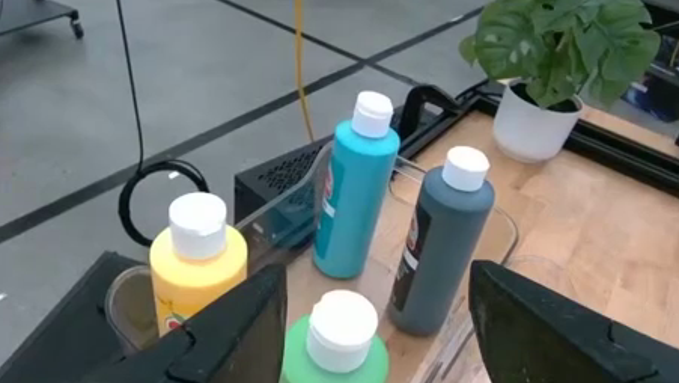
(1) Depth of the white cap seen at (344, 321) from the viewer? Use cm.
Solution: I'd say 19.4 centimetres.
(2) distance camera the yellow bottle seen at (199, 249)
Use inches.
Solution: Somewhere near 9.2 inches.
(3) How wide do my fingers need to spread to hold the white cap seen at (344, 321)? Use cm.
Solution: 2.6 centimetres or so.
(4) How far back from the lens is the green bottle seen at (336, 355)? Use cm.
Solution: It's 19.4 centimetres away.
